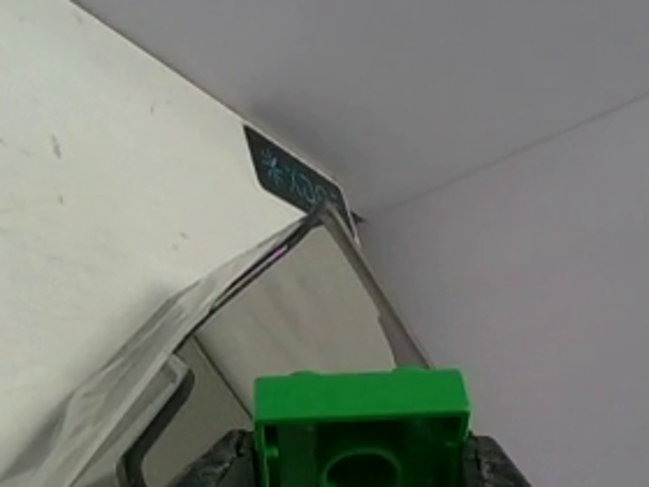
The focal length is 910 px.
Operator: How far off is the spot at pixel (490, 379) from whoever took this picture?
Robot: 53.1cm
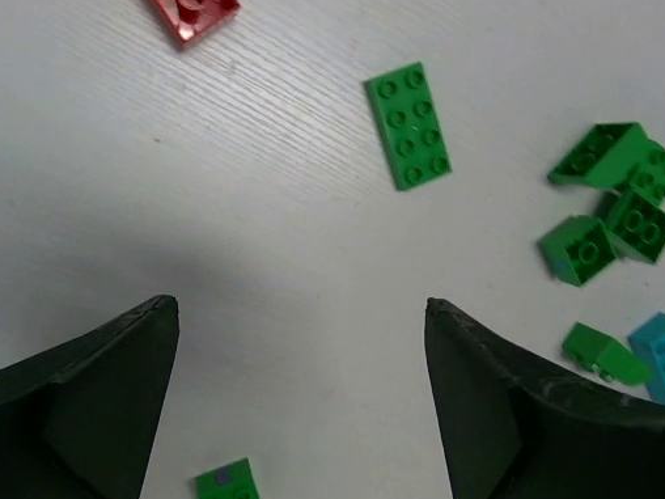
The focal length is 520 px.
Operator: How far off is the spot at pixel (270, 304) from whoever took this picture?
Robot: 28.6cm
